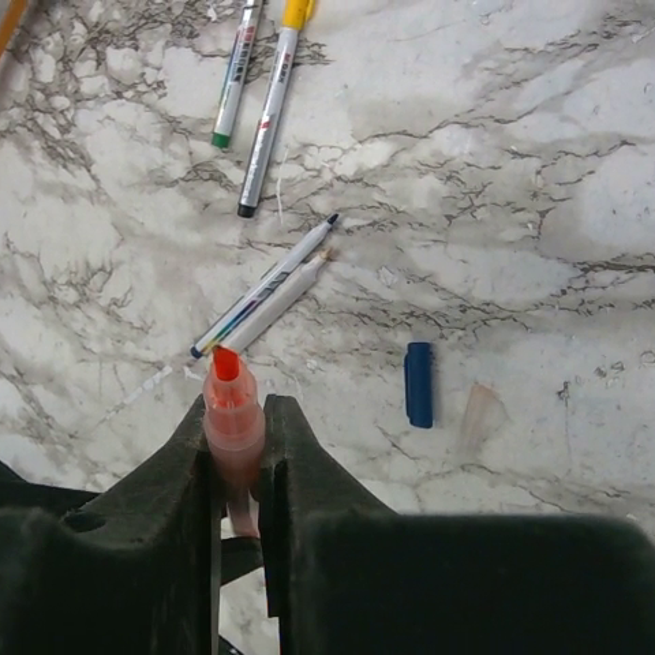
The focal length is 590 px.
**Which side of the pale pink cap at (479, 411) would you tap to send it toward the middle of the picture, right or left?
1. right
2. left**
1. right

**Suppose someone pokes the pale pink cap at (479, 411) so it slides right in the picture; does it go away from the centre or toward the centre of the frame?
1. away from the centre
2. toward the centre**
1. away from the centre

